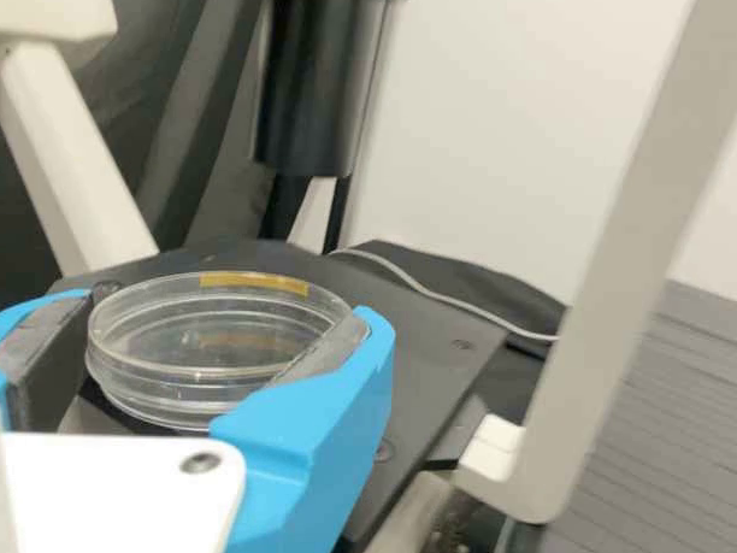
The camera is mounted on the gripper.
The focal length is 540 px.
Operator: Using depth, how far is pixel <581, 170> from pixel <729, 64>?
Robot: Around 0.775 m.
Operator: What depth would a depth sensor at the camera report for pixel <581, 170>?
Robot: Around 0.877 m.
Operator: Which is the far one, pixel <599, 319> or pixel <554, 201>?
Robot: Pixel <554, 201>.
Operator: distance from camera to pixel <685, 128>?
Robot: Around 0.159 m.
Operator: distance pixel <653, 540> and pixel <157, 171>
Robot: Around 0.969 m.
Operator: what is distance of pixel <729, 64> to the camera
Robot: Around 0.150 m.
